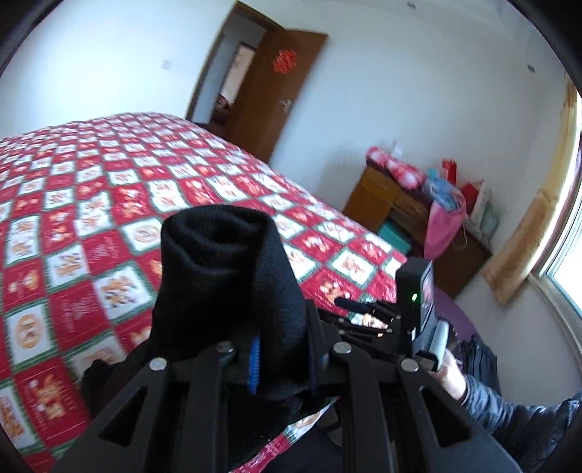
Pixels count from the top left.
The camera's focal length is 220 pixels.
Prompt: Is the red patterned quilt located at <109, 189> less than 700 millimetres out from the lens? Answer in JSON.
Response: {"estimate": true}

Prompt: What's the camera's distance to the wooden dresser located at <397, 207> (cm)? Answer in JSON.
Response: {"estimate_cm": 146.3}

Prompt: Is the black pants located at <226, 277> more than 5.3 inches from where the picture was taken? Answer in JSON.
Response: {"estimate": false}

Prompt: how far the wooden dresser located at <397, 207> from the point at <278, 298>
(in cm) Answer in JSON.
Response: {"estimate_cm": 163.1}

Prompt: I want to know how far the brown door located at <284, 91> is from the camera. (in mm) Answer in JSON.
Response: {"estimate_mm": 2156}

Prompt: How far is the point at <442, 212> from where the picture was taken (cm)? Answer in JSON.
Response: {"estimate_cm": 119.7}

